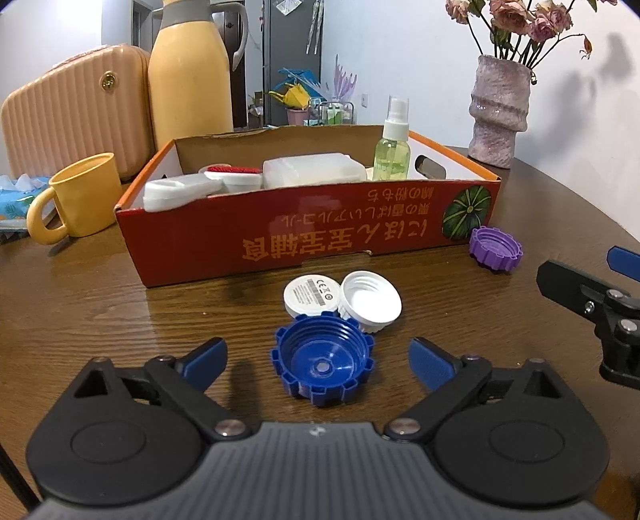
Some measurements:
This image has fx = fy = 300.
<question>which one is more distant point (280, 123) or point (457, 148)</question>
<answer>Point (280, 123)</answer>
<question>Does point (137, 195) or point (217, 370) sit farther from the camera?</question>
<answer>Point (137, 195)</answer>
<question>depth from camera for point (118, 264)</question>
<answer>Approx. 9.3 inches</answer>
